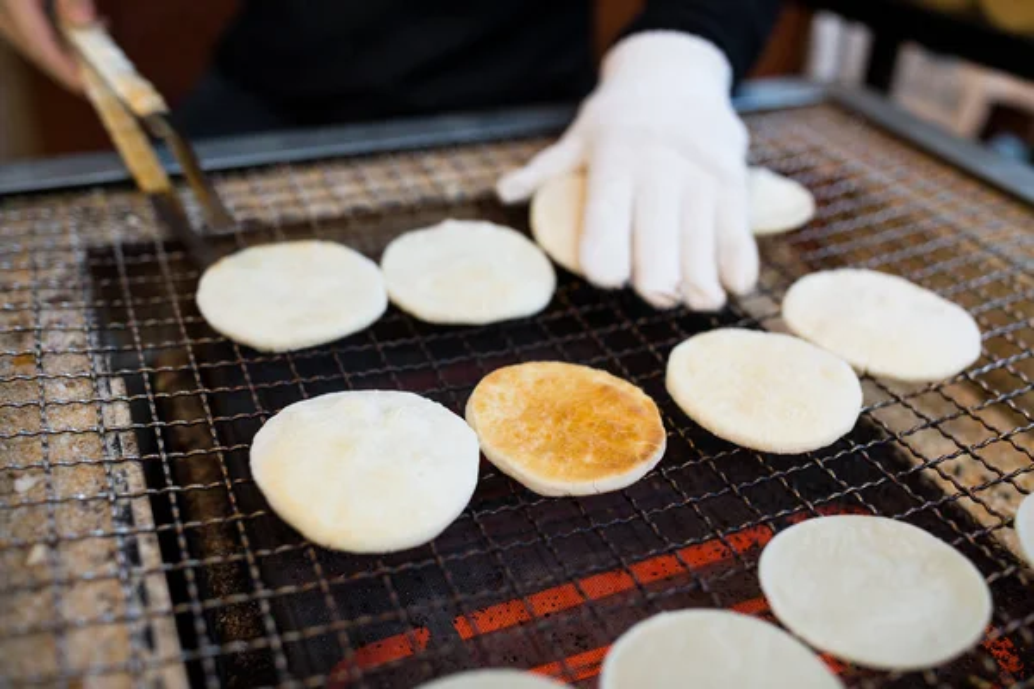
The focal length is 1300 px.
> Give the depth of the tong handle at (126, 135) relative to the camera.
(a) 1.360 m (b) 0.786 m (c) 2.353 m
b
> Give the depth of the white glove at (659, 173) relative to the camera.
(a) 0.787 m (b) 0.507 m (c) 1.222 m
a
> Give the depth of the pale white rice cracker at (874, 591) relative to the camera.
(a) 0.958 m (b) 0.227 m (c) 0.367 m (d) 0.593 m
d
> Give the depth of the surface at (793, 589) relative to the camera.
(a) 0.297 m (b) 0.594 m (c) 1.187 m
b
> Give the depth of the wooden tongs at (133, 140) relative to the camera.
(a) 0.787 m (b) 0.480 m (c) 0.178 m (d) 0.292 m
a
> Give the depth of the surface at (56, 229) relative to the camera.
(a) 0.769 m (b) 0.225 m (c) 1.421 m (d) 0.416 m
a
